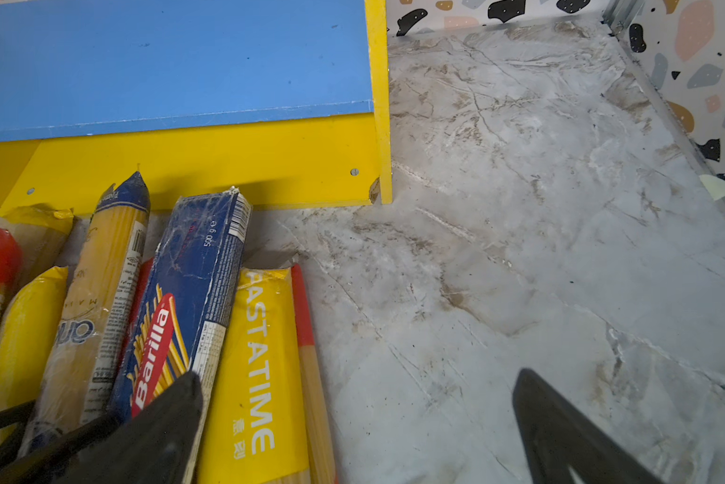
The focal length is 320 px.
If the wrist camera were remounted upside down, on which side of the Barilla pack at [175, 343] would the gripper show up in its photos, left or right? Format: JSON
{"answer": "left"}

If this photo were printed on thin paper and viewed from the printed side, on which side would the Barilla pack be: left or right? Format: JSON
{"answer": "left"}

